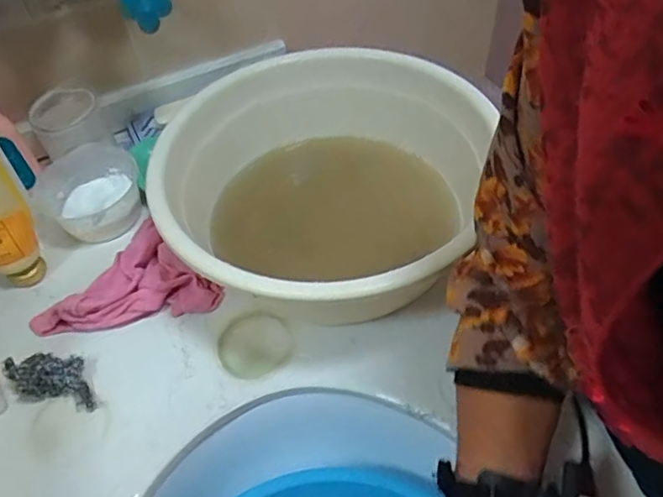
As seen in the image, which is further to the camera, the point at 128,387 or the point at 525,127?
the point at 128,387

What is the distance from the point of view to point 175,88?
779 millimetres

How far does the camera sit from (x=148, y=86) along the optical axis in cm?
76.0

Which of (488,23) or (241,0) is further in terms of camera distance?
(488,23)

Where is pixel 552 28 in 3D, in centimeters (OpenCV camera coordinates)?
(9.9, -9.9, 25.5)

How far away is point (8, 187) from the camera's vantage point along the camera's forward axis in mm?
565

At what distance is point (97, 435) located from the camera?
519mm

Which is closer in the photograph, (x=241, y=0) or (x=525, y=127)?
(x=525, y=127)

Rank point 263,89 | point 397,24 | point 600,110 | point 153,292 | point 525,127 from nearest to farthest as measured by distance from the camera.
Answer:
point 600,110 → point 525,127 → point 153,292 → point 263,89 → point 397,24

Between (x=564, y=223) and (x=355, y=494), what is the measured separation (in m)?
0.346

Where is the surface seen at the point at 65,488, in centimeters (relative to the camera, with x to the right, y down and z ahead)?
(-23.1, 20.9, 49.3)

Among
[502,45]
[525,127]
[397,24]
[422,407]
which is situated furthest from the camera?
[502,45]

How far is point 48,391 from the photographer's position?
528mm

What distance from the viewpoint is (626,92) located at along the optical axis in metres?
0.209

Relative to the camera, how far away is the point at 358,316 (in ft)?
1.836

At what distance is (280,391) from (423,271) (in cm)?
18.5

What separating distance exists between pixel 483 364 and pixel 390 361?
0.177 m

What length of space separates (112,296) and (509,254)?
0.409 metres

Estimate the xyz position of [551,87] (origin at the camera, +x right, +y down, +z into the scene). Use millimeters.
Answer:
(103, -75, 265)

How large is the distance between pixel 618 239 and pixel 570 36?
0.326 ft

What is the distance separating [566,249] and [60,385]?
460mm

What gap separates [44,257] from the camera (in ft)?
2.080

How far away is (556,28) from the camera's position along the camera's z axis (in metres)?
0.254
